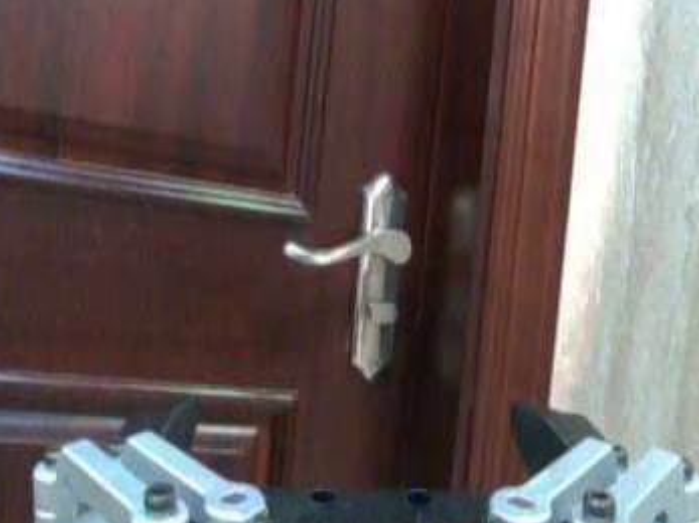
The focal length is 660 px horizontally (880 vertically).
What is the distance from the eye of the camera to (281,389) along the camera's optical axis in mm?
581

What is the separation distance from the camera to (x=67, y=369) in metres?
0.53

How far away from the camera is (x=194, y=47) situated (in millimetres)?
542

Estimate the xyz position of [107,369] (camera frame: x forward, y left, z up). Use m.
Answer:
(0.535, 0.201, -0.066)

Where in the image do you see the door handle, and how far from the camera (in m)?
[365, 272], 0.589 m

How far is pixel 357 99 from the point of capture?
0.59m

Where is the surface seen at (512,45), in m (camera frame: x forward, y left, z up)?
(0.536, -0.136, 0.136)

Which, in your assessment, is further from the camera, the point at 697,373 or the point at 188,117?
the point at 697,373

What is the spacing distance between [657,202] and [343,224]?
0.918ft

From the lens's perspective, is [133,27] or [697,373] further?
[697,373]

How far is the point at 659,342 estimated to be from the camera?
0.60m

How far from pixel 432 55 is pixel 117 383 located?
35.5cm

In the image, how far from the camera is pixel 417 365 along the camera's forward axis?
0.61m

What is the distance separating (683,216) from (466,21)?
0.24 meters

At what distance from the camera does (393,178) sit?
601 mm

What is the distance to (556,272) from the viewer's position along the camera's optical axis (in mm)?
545

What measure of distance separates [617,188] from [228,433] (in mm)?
376
